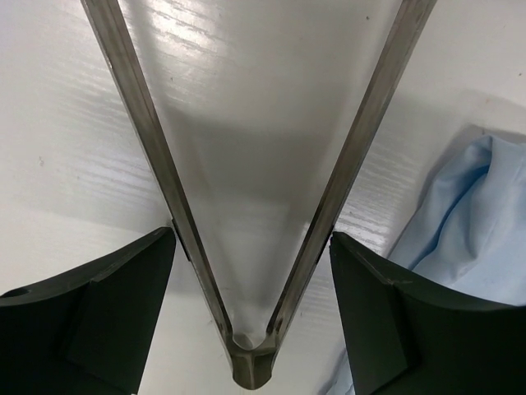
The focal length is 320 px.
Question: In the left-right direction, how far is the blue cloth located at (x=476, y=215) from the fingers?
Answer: 9.0 cm right.

